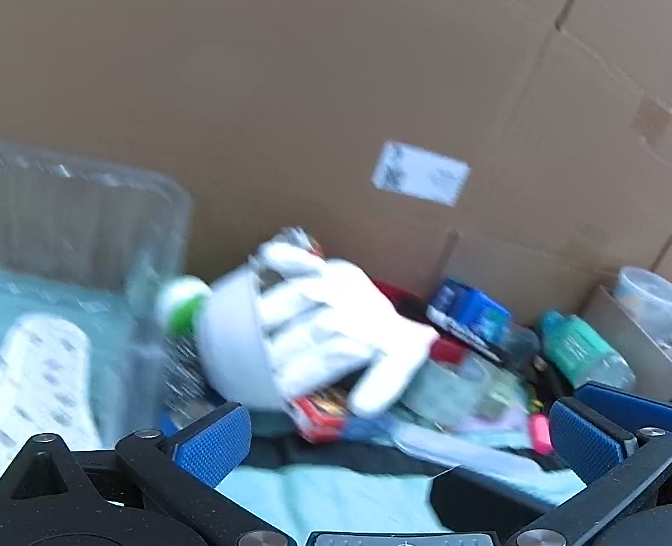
How far is pixel 354,349 from me, looking through this camera? In meters, please.
Answer:
roughly 0.325 meters
Of the two, pixel 411,474 and pixel 572,158, which is closest to the camera?
Answer:
pixel 411,474
Could you work out the distance between pixel 427,342 and pixel 581,426? In meters, please.
Answer:
roughly 0.255 meters
Farther one, pixel 523,269 or pixel 427,342?
Answer:
pixel 523,269
What depth does the camera see pixel 576,310 at? In meters, please.
Answer:
roughly 0.548 meters
Where along the depth axis is pixel 581,426, counting from the camera? In meters, please.
Answer:
roughly 0.105 meters
